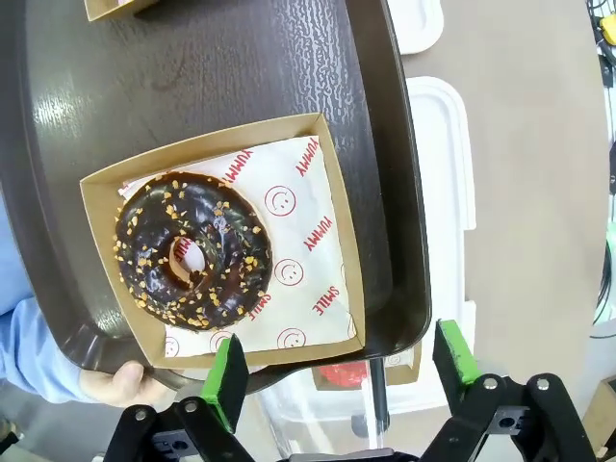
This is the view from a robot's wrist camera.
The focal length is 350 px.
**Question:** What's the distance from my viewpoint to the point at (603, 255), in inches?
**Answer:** It's 15.6in away.

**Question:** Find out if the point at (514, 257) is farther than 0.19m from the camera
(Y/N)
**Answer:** Y

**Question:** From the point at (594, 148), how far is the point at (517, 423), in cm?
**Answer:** About 46.2cm, straight-line.

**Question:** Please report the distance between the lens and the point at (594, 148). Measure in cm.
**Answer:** Close to 35.5cm.

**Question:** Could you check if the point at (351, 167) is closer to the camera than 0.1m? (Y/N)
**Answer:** N

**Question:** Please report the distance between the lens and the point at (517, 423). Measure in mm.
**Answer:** The depth is 88mm.

